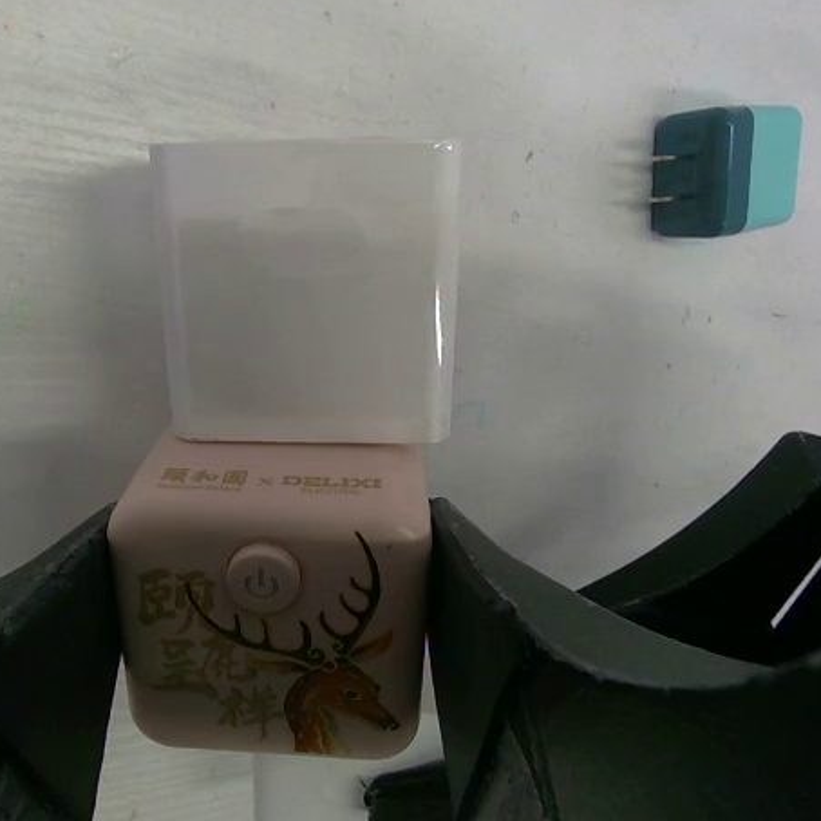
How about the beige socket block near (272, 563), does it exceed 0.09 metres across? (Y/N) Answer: N
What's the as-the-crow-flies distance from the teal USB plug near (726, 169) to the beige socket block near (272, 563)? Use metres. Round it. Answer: about 0.20 metres
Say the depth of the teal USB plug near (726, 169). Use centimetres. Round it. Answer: about 22 centimetres
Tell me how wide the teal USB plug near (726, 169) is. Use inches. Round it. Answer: about 2 inches
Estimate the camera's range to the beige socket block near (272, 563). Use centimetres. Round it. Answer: about 11 centimetres
